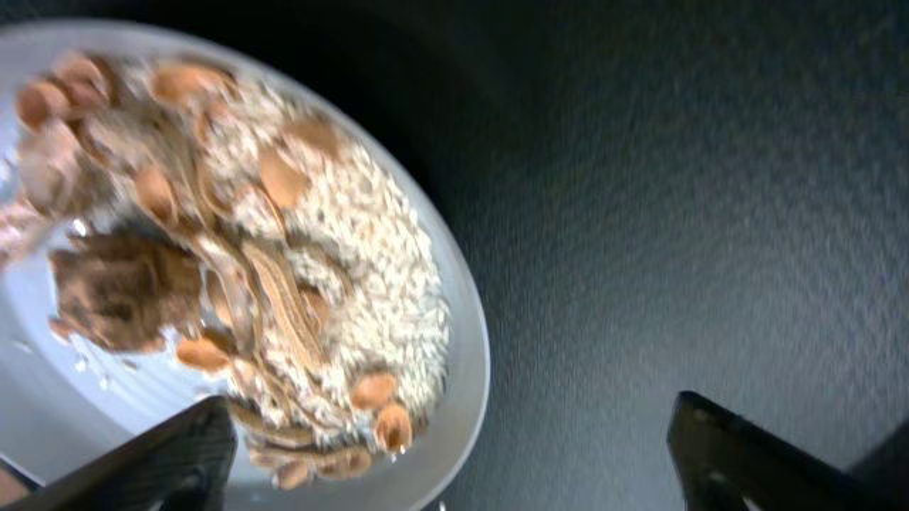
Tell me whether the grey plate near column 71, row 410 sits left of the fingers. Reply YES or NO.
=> YES
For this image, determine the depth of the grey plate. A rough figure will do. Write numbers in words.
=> eighteen centimetres
